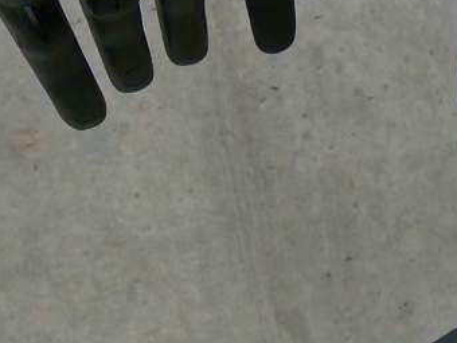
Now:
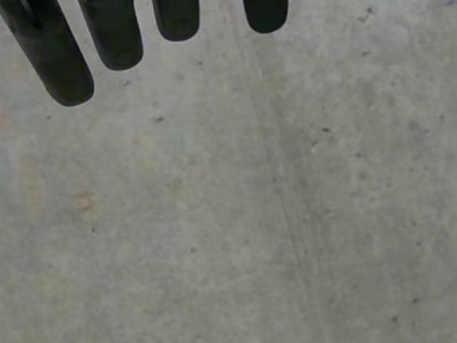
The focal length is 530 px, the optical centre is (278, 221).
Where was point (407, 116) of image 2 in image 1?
[354, 82]
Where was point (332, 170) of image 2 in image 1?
[278, 128]
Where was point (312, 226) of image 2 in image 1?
[255, 181]
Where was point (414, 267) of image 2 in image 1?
[350, 227]
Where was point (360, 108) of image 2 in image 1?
[309, 70]
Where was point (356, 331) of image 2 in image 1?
[291, 284]
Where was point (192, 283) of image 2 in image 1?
[134, 227]
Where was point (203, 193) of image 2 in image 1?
[150, 139]
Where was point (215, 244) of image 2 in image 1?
[159, 191]
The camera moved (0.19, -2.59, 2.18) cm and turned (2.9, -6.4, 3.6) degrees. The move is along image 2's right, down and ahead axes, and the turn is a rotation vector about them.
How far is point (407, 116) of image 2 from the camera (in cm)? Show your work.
Same point in image 1: (354, 82)
Lens distortion: small
Corrected for the turn = (354, 82) rotated by (-2.9, 6.4, -3.6) degrees = (406, 101)
Shift in y = 101 - 116 = -15 px
Pixels from centre = 101 - 221 = -120 px
Depth = (focal length * move down - pixels from centre * move ahead) / shift = (530 * (-2.59) - (-120) * 2.18) / (-15) = (-1372.7 - (-261.6)) / (-15) = -1111.1 / (-15) = 74.1 cm
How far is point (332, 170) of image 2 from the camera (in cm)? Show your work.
Same point in image 1: (278, 128)
Lens distortion: small
Corrected for the turn = (278, 128) rotated by (-2.9, 6.4, -3.6) degrees = (332, 153)
Shift in y = 153 - 170 = -17 px
Pixels from centre = 153 - 221 = -68 px
Depth = (focal length * move down - pixels from centre * move ahead) / shift = (530 * (-2.59) - (-68) * 2.18) / (-17) = (-1372.7 - (-148.24)) / (-17) = -1224.46 / (-17) = 72.0 cm
